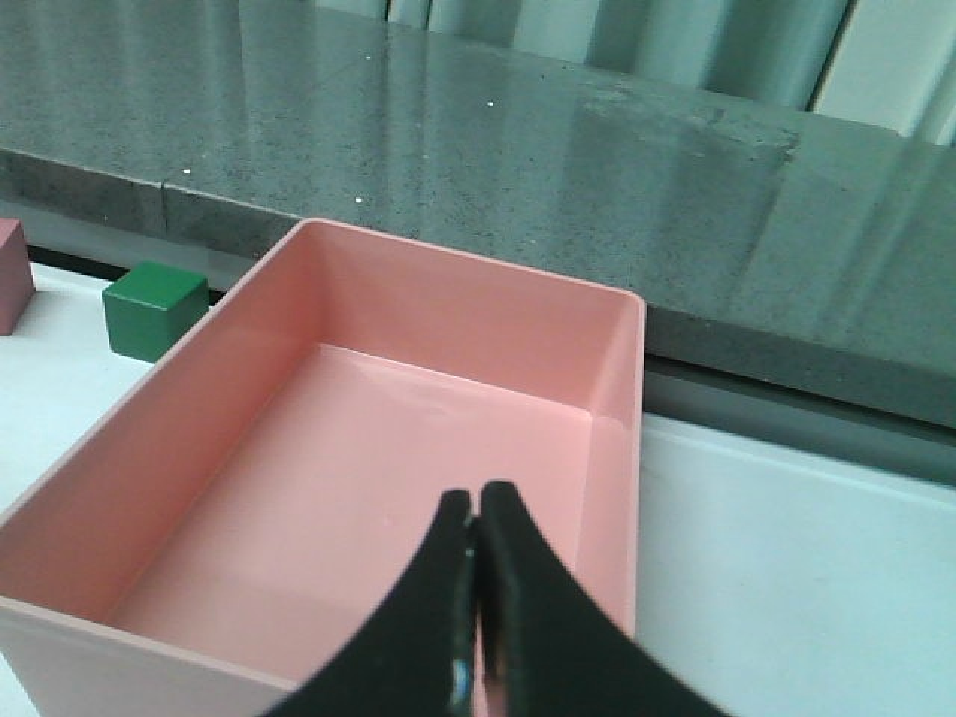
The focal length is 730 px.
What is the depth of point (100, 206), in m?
0.55
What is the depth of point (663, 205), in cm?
66.3
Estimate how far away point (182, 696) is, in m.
0.26
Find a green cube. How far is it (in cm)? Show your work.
Pixel: (154, 305)
Endpoints: (109, 345), (186, 271)
Apparent span = sqrt((186 - 109)^2 + (345 - 271)^2) = 107 px
True span: about 7.2 cm
Distance = focal length * true span / apparent span = 730 * 7.2 / 107 = 49.1 cm
